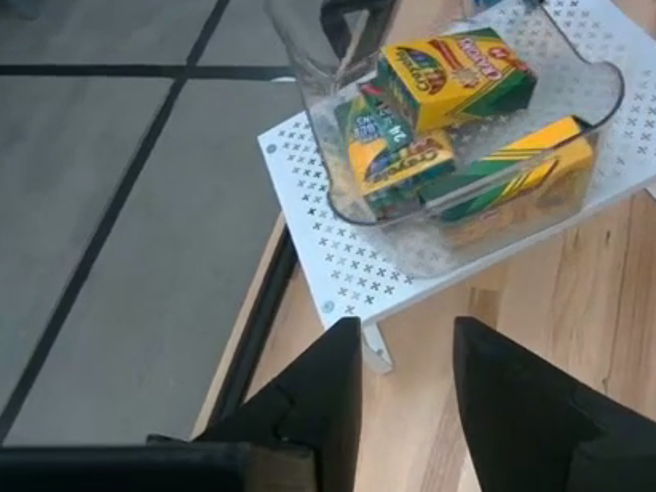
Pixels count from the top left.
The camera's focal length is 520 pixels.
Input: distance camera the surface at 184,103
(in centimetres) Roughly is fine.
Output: 230 centimetres
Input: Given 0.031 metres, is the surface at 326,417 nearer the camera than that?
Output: no
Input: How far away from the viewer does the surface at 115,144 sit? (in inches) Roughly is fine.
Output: 93 inches
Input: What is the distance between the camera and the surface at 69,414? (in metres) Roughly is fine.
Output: 1.78 metres
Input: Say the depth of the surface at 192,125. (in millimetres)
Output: 2211 millimetres
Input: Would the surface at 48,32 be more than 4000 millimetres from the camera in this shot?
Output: no
